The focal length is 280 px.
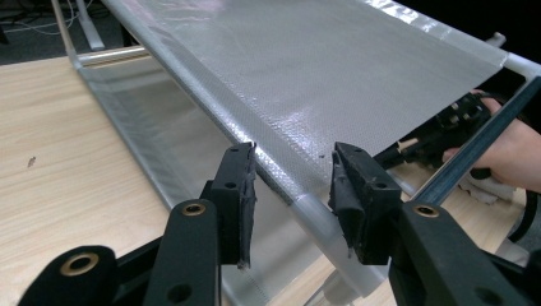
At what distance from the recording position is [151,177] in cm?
31.5

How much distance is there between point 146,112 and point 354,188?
0.364 m

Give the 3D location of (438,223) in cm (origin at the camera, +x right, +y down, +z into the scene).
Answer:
(4.0, 1.7, 6.5)

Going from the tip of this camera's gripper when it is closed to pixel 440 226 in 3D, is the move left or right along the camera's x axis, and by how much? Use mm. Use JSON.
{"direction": "right", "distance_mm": 30}

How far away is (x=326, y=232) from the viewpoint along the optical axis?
9.6 cm

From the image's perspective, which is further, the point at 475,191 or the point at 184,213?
the point at 475,191

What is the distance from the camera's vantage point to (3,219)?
25.8cm

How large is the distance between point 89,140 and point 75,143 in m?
0.015

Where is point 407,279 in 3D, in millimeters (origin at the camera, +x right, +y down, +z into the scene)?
(34, 32, 69)

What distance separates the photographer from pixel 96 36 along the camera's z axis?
1569 mm

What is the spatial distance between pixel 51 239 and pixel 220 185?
0.267m

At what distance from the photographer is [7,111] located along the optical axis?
0.348 metres

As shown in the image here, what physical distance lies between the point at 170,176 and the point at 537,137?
16.08 inches

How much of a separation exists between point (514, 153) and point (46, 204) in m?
0.493

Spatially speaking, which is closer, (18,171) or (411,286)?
(411,286)

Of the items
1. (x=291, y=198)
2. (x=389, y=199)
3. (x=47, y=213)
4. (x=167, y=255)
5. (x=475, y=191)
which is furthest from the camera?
(x=475, y=191)

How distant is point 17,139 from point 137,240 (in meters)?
0.203

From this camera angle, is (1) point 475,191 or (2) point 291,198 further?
(1) point 475,191

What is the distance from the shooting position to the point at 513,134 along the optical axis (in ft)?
0.975

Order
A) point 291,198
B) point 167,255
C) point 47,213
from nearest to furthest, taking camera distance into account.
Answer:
point 167,255, point 291,198, point 47,213

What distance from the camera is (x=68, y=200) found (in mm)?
281

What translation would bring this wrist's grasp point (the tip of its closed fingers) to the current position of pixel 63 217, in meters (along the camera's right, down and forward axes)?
(-0.213, 0.061, 0.157)

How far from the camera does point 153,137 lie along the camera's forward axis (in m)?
0.359

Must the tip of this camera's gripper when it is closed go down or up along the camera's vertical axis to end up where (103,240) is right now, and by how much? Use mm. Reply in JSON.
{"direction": "down", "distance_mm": 81}

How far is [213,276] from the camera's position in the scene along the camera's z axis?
0.050 meters

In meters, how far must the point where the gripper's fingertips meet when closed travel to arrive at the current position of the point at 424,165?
0.354

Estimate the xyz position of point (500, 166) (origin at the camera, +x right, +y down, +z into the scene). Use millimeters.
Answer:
(259, 15, 309)
